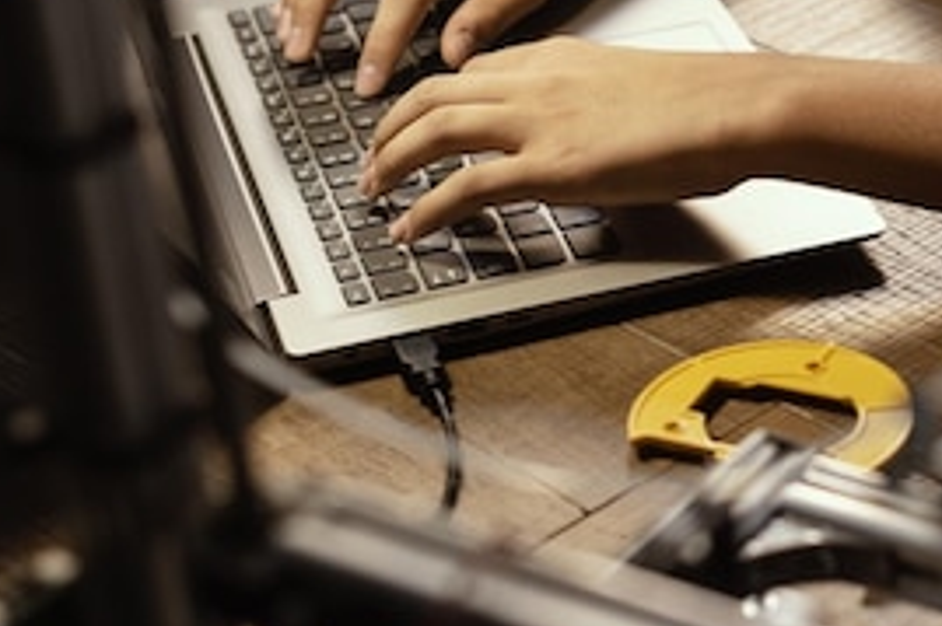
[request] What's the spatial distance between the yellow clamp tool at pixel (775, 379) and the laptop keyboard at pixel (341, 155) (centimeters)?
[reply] Approximately 22.1 cm.
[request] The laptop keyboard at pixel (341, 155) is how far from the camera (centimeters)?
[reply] Estimated at 127.1 cm.
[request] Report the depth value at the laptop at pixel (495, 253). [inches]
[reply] Looks like 47.6 in.
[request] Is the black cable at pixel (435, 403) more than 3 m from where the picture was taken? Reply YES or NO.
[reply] NO
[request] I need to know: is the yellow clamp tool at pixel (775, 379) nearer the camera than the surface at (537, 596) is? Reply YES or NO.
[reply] NO
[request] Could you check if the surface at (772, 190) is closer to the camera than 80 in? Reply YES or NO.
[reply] YES
